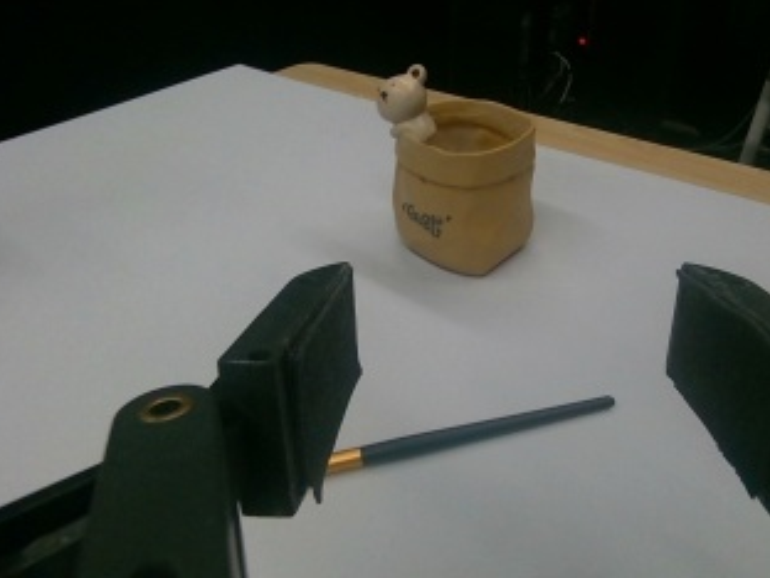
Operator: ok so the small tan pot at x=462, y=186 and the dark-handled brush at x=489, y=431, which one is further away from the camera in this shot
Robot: small tan pot
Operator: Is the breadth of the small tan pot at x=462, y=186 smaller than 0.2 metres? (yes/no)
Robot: Yes.
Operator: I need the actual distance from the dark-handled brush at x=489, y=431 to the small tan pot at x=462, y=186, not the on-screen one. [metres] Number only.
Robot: 0.121
